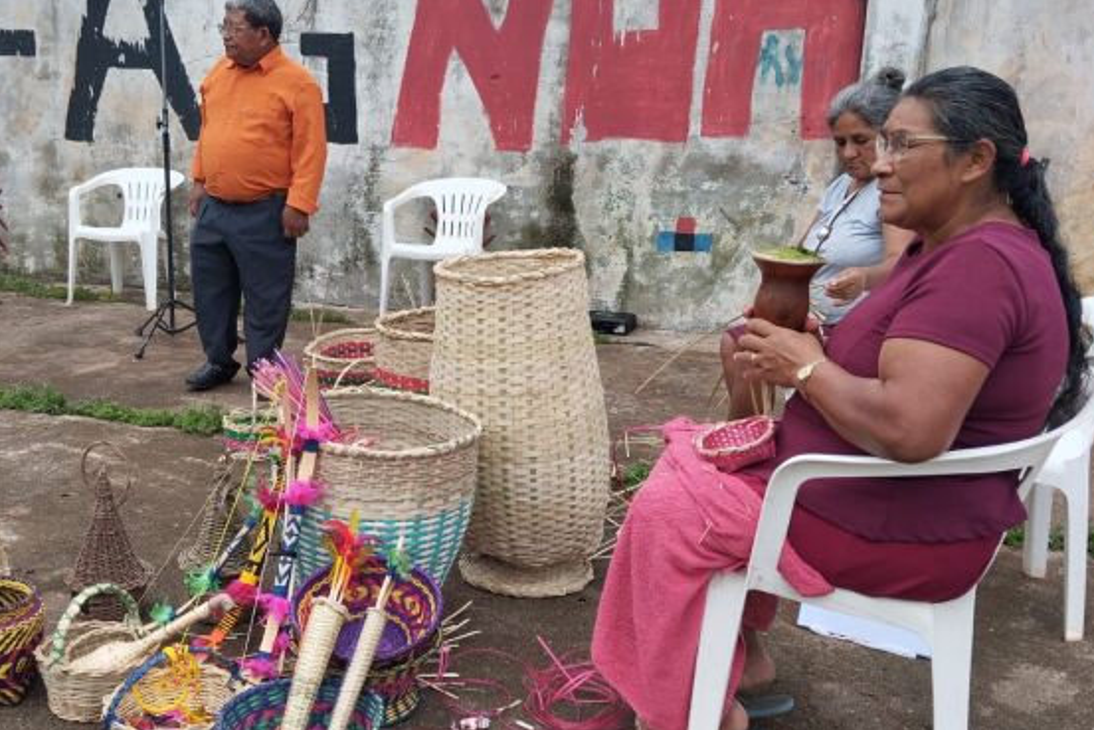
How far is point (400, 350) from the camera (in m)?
3.865
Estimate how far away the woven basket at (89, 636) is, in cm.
264.5
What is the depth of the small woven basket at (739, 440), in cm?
243.8
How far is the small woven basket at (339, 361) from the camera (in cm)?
430.3
